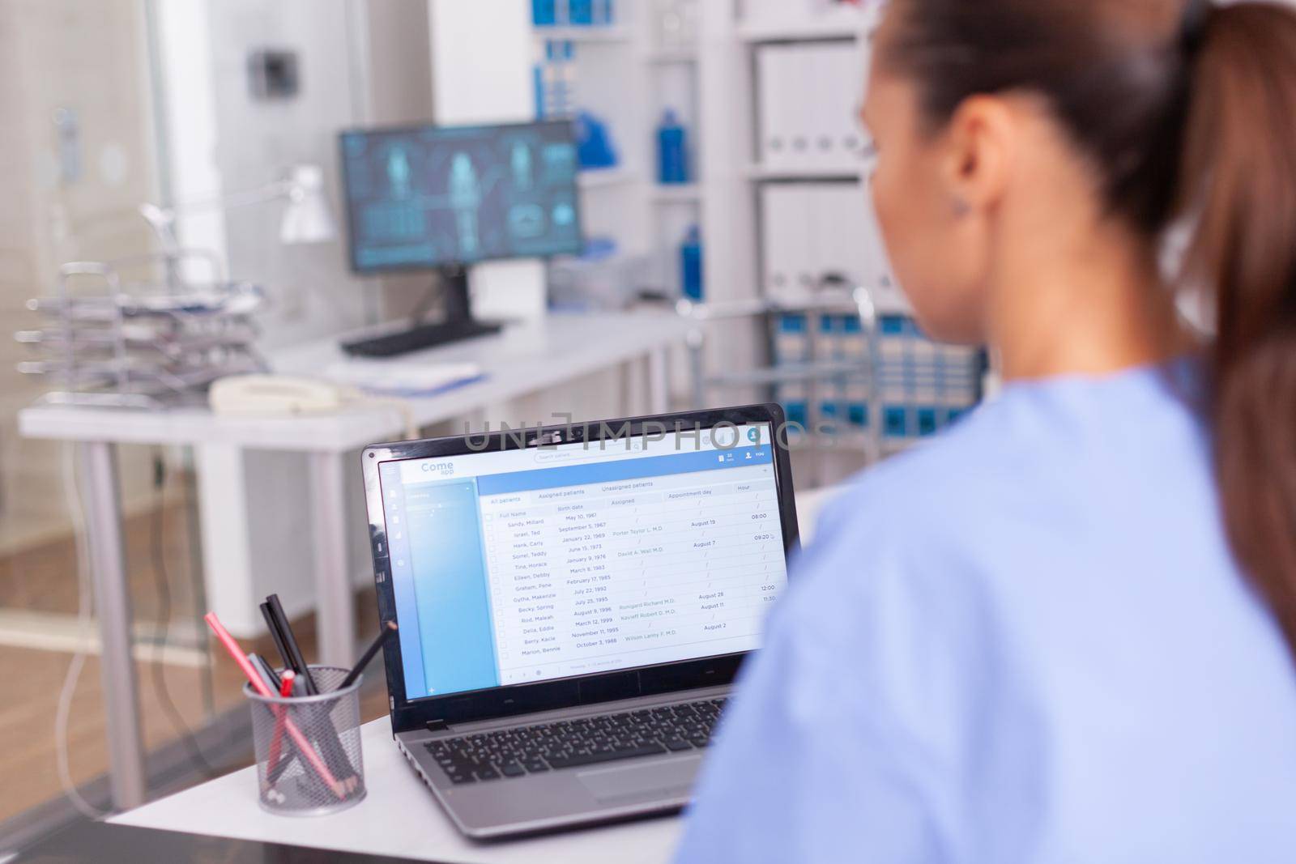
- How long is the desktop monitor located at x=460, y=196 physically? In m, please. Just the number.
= 0.441
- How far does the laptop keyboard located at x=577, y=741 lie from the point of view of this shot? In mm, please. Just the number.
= 2119
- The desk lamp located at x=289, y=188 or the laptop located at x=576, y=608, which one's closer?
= laptop
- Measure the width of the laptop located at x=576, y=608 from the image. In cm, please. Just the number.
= 42.8
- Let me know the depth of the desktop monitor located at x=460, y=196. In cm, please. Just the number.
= 425.5
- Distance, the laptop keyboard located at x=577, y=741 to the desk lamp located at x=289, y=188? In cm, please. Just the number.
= 225.3
